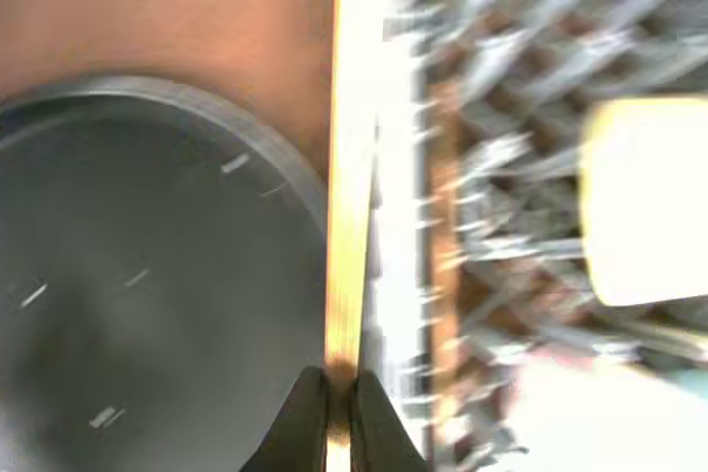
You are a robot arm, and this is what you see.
Right now, the wooden chopstick seen at (344, 197) is 1.8 in from the gripper tips.
